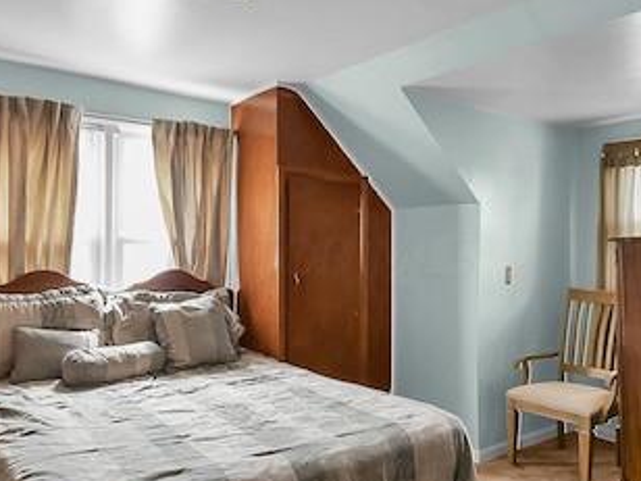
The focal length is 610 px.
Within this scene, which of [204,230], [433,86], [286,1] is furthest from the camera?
[204,230]

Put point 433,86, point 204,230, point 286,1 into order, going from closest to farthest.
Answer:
point 286,1 → point 433,86 → point 204,230

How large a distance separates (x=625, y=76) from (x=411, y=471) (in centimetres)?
225

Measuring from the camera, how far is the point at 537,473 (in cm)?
354

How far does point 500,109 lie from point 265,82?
1.48m

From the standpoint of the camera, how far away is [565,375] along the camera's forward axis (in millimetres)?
4045

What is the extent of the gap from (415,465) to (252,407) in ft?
2.46

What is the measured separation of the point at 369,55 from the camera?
3.31 metres

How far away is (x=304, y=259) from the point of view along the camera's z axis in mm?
4067

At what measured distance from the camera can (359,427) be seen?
7.67 feet

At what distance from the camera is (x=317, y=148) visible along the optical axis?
415 cm

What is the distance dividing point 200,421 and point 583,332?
2.59 m

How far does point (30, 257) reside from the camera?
11.3 ft

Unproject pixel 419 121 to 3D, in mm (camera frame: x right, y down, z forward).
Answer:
(574, -679, 3526)

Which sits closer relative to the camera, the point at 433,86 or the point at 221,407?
the point at 221,407

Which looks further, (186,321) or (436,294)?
(436,294)

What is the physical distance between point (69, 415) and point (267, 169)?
6.64 feet

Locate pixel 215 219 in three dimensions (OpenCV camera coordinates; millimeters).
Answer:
(-695, -135, 4118)

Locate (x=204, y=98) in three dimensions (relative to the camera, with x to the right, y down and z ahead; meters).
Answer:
(-0.78, -0.95, 4.21)

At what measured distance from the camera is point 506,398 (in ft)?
12.1

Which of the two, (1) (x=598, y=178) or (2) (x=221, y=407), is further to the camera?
(1) (x=598, y=178)

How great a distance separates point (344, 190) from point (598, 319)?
1876mm

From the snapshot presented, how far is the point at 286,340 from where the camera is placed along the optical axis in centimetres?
391
